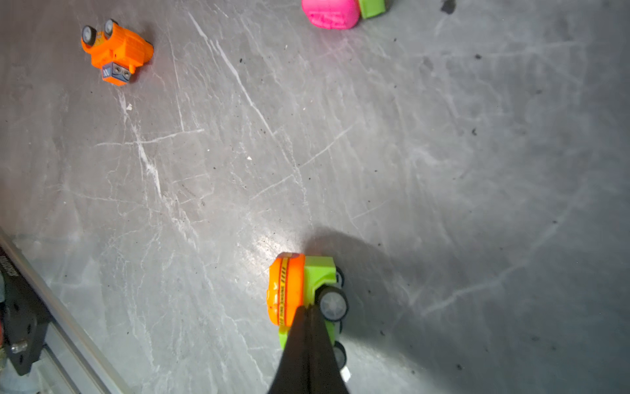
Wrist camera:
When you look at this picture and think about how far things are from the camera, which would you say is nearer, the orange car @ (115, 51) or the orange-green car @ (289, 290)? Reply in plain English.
The orange-green car is closer.

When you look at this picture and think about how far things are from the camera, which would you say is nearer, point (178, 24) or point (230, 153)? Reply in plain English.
Point (230, 153) is closer.

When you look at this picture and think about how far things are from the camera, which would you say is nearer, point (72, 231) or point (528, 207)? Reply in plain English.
Point (528, 207) is closer.

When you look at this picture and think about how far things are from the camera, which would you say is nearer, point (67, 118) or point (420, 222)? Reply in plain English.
Point (420, 222) is closer.

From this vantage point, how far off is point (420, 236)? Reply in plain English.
Roughly 0.109 meters.

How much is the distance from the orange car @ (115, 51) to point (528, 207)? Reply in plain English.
It comes to 0.275 meters.

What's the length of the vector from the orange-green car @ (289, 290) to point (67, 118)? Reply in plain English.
Just about 0.300 meters.

